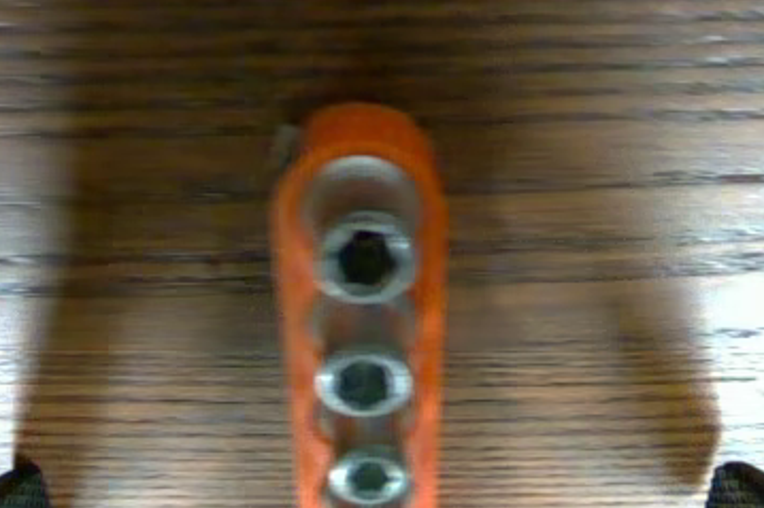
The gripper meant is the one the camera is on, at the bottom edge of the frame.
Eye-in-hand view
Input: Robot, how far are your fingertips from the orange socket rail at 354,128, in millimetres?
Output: about 55 millimetres
